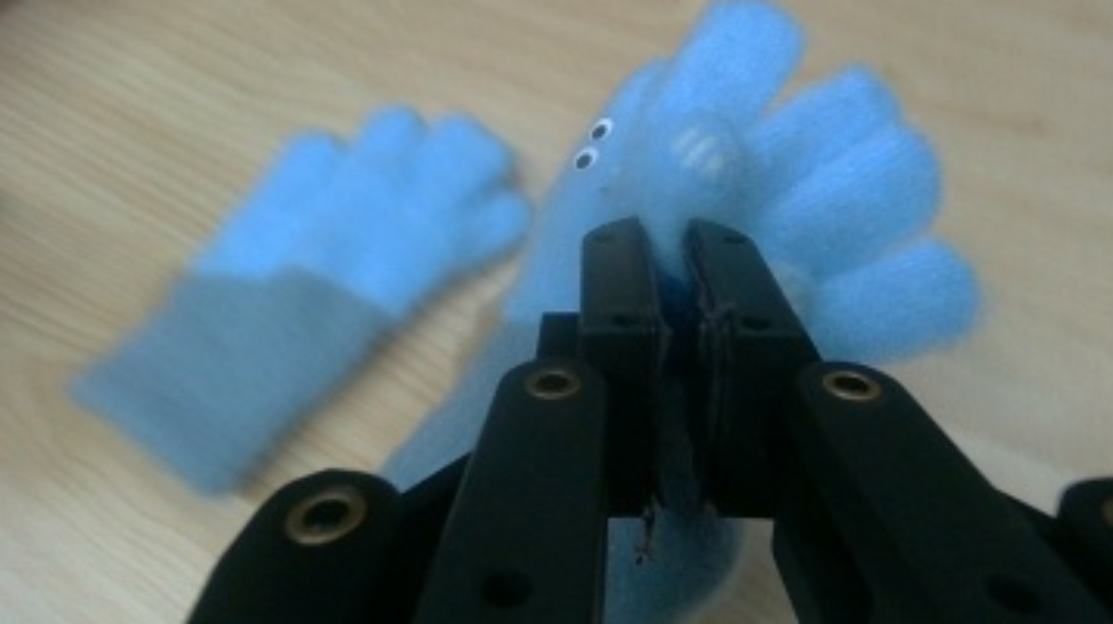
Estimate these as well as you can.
How much distance separates the camera from the fuzzy blue glove near (378, 213) (cm)? Roughly is fine. Answer in JSON.
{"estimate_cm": 20}

What is the maximum extent of the fuzzy blue glove near (378, 213) (cm)? Roughly is fine. Answer in JSON.
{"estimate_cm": 13}

